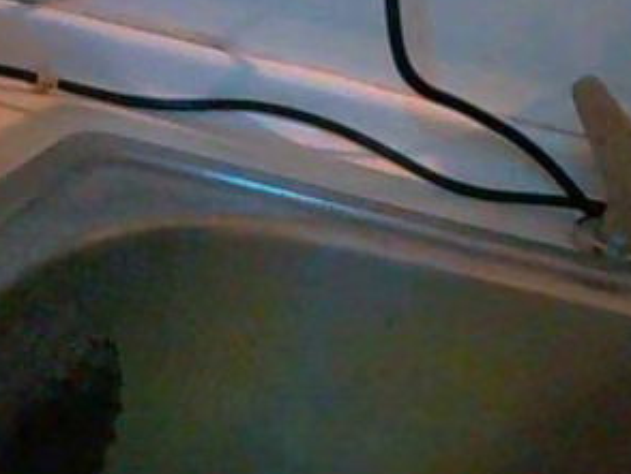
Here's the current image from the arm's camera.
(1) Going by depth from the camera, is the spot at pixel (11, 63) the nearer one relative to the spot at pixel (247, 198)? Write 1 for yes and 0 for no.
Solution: 0
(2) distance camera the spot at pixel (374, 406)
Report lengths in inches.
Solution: 15.6
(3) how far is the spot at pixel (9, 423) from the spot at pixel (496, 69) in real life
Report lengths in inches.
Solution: 15.4
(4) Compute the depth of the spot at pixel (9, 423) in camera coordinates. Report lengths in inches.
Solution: 2.9
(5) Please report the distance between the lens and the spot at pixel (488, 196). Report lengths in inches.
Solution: 17.4
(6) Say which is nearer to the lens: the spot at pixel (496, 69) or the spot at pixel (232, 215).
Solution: spot at pixel (232, 215)
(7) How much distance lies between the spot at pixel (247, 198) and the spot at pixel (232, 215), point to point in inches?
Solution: 0.7
